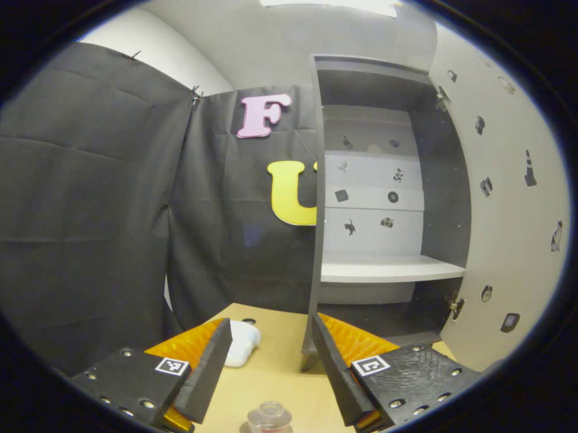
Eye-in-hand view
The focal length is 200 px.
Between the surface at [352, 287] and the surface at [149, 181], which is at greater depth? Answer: The surface at [149, 181], by depth.
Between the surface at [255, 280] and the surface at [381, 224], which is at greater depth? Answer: The surface at [255, 280], by depth.
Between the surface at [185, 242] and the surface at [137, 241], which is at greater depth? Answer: The surface at [185, 242], by depth.
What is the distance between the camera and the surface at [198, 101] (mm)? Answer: Close to 1050 mm.
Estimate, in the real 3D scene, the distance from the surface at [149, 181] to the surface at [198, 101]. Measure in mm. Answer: Somewhere around 742 mm.
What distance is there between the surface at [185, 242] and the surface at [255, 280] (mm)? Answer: About 426 mm apart.
